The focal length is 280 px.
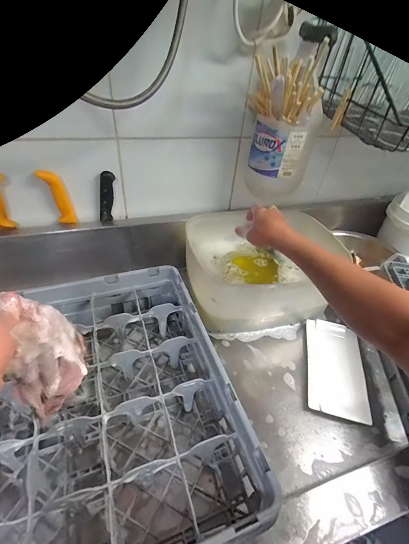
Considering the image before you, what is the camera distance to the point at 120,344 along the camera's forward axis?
2.086ft

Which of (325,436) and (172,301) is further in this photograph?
(172,301)

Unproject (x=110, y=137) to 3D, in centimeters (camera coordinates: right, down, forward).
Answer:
(-21.0, -30.1, 62.1)

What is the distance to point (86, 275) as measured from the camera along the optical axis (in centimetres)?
76.1

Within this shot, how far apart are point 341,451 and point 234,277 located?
1.426 ft

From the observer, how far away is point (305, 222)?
76.2 cm

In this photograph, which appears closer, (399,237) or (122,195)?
(122,195)

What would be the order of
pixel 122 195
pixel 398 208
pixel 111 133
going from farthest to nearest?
pixel 398 208 > pixel 122 195 > pixel 111 133

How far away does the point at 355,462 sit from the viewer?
1.653 ft

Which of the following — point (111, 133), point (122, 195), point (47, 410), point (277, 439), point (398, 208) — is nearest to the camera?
point (47, 410)

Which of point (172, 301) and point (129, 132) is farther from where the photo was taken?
point (172, 301)

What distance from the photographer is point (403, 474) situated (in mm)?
478

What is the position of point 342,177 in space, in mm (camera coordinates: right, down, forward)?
(464, -318, 929)

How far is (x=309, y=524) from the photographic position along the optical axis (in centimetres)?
41.9

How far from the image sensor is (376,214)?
959 millimetres

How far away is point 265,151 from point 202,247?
0.277m

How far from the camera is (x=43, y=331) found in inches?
12.32

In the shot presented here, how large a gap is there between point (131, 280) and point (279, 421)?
1.421 ft

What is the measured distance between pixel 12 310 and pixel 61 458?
31.3cm

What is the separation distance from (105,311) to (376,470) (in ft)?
2.029

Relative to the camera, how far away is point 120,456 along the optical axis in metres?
0.496

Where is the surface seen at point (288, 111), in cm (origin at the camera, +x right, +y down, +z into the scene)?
(16.5, -31.6, 54.3)

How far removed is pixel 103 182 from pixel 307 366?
64.9 cm
